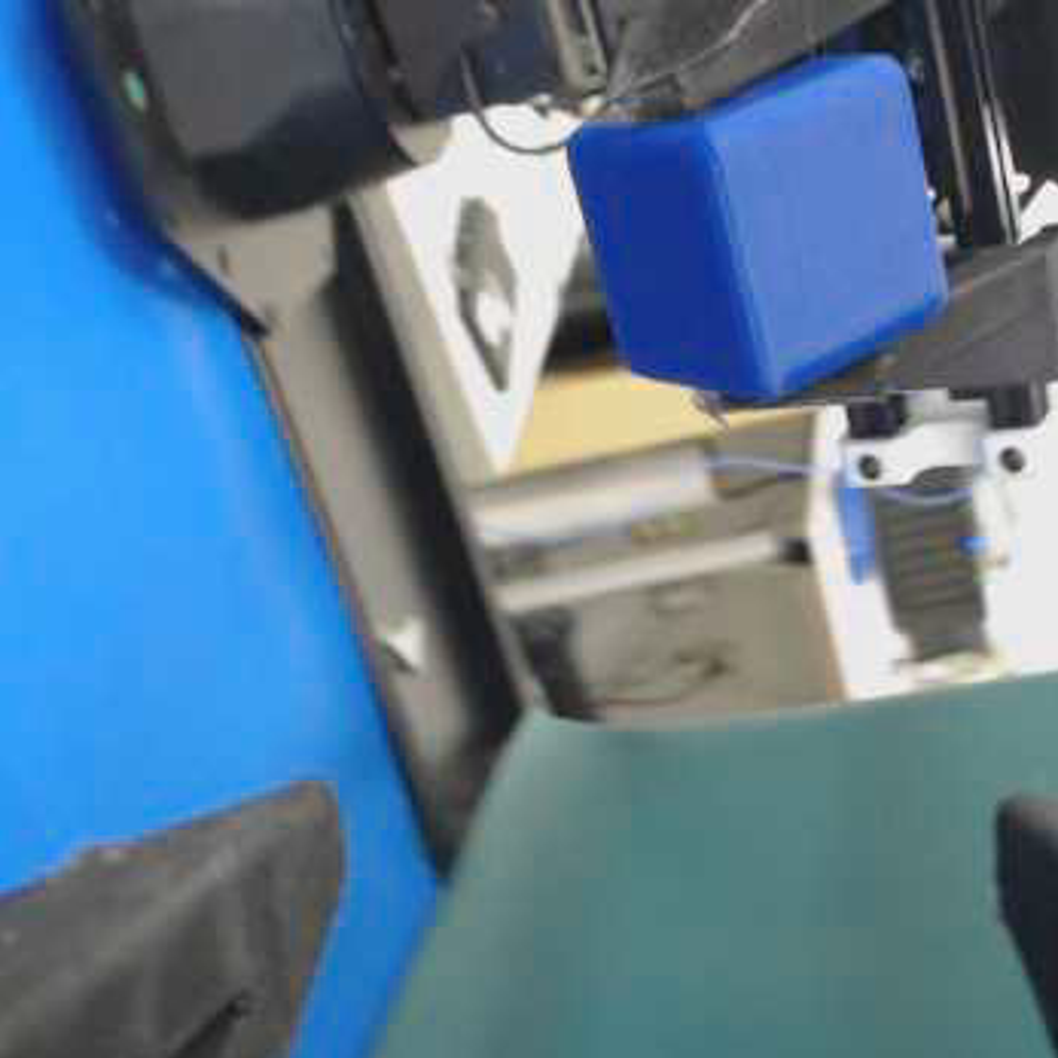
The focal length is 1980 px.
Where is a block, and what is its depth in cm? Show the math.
Location: (760, 224)
Opposite edges: (605, 282), (929, 195)
Apparent size = sqrt((929 - 605)^2 + (282 - 195)^2) = 335 px
True size ≈ 5.1 cm
Depth = focal length * true size / apparent size = 1980 * 5.1 / 335 = 30.1 cm
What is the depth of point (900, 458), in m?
0.385
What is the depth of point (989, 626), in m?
2.776
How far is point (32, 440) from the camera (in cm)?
61.1
